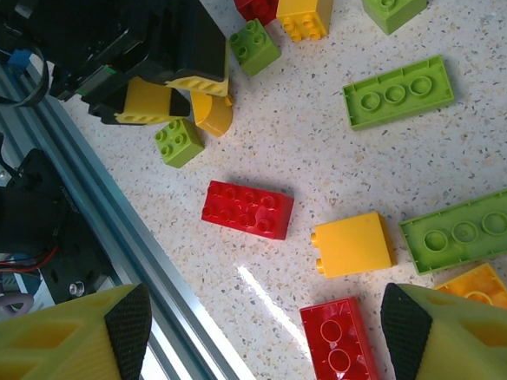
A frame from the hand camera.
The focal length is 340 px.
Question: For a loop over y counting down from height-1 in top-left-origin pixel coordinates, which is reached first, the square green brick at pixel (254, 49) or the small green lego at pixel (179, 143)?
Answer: the small green lego

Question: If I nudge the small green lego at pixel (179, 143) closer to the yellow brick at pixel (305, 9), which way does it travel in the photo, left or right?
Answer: right

